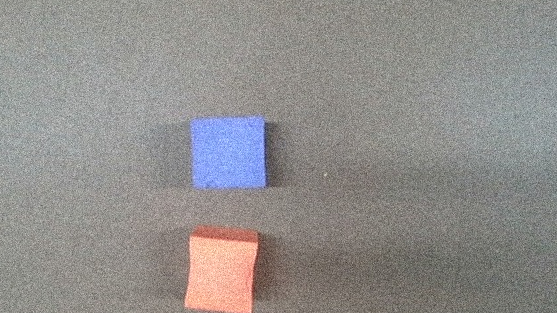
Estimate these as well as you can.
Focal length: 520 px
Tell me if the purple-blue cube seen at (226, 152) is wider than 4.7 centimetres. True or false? true
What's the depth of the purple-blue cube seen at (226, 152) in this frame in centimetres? about 43.0 centimetres
